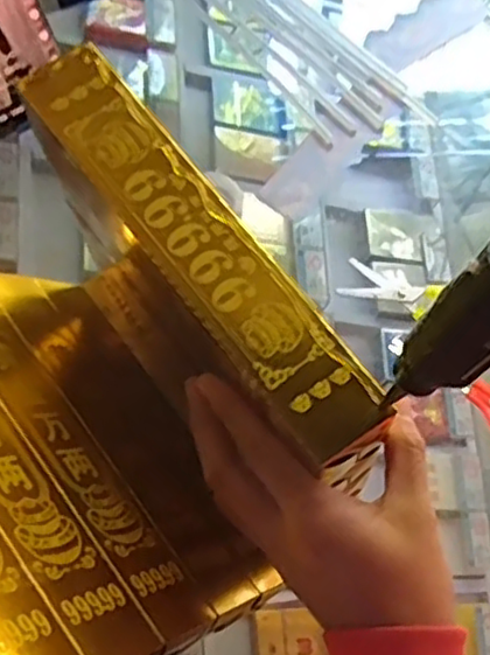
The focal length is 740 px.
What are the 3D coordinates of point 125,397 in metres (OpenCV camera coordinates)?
(-0.070, 0.044, 0.446)

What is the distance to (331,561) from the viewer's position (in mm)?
297

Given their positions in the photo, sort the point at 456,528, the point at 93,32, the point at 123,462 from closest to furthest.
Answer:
1. the point at 123,462
2. the point at 456,528
3. the point at 93,32

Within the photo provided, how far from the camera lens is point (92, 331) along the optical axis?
476mm

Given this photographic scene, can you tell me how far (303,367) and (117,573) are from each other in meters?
0.123

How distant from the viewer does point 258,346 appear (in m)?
0.317

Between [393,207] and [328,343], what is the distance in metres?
0.540

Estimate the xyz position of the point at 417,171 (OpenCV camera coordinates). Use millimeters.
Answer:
(184, -159, 823)

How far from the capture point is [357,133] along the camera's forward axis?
61.9 centimetres

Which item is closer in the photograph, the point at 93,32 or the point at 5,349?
the point at 5,349

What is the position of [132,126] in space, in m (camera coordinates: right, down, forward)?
(-0.051, -0.088, 0.371)

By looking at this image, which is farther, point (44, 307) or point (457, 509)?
point (457, 509)

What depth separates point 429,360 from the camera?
257 millimetres

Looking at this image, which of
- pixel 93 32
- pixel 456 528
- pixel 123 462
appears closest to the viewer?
pixel 123 462

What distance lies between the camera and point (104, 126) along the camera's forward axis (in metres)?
0.372

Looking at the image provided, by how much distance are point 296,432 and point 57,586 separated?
11.7 centimetres

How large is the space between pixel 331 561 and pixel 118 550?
0.330 ft

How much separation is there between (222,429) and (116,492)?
68mm

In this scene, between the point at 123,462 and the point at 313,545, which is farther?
the point at 123,462

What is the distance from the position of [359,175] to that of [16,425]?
563 mm

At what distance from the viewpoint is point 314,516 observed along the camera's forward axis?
301mm

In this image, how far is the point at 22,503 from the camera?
1.030 feet

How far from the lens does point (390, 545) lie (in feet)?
0.989
